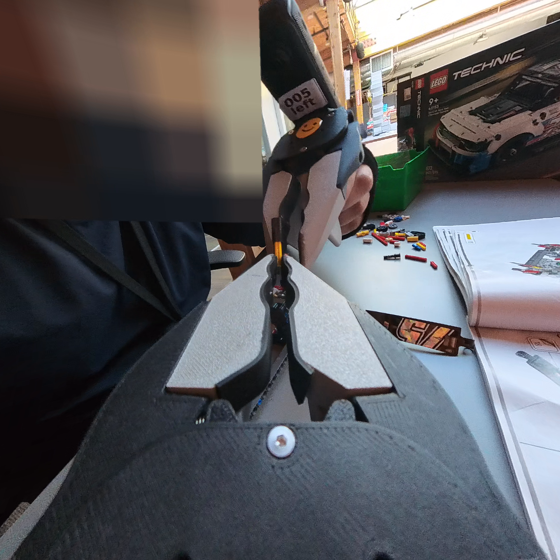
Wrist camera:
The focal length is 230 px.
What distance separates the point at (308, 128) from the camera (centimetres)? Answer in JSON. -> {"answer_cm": 21.6}
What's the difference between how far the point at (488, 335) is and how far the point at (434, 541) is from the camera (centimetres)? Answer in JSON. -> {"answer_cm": 17.1}
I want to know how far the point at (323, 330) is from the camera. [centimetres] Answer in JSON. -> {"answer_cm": 8.3}
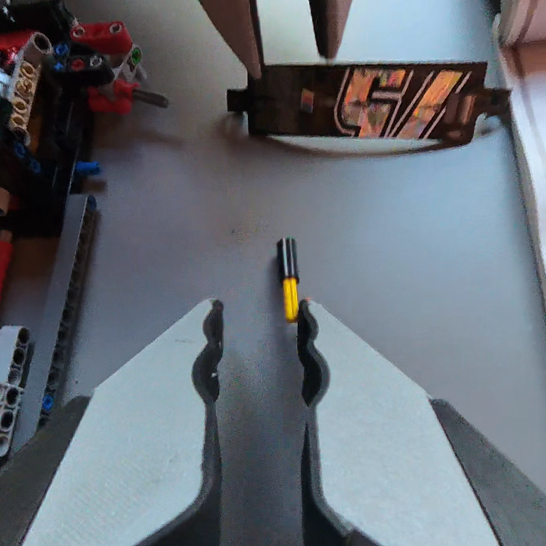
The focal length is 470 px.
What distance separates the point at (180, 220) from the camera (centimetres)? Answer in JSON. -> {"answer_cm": 18.7}
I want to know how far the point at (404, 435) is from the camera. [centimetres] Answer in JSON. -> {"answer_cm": 8.2}
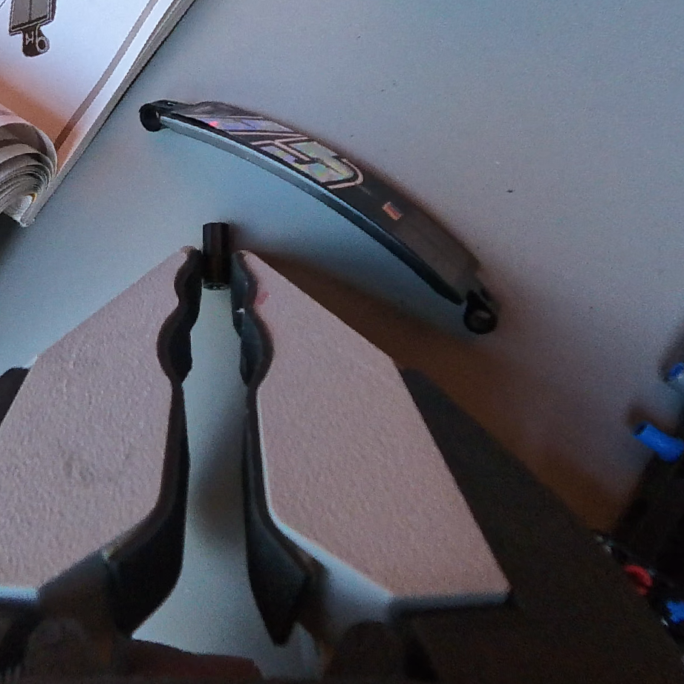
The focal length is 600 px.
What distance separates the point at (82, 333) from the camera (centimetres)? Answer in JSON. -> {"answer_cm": 9.6}
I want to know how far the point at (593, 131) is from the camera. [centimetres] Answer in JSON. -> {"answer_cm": 17.0}
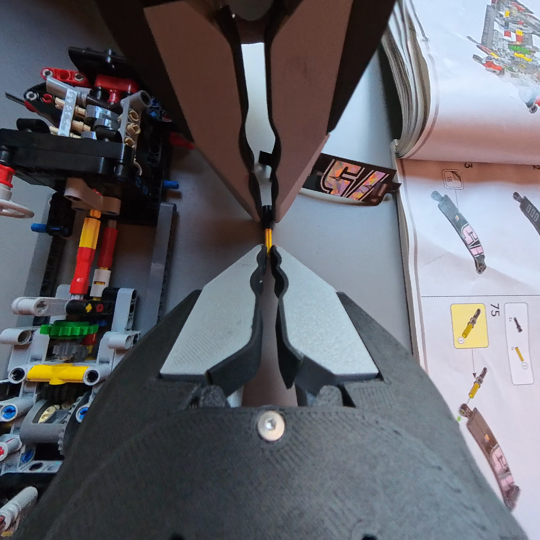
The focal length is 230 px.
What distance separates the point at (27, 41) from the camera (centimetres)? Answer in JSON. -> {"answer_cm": 15.6}
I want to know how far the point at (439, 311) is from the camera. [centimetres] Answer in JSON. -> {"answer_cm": 15.6}
